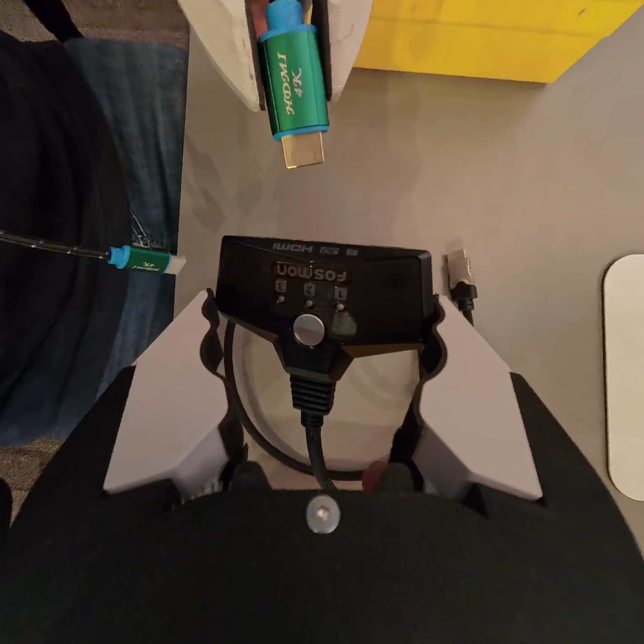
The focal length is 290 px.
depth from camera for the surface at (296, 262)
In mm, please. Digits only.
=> 120
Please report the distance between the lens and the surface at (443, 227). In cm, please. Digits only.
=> 27.3
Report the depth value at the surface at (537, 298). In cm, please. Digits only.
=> 27.2
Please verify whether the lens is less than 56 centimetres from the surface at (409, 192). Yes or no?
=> yes
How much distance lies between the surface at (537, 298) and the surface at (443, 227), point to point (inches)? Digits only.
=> 4.4
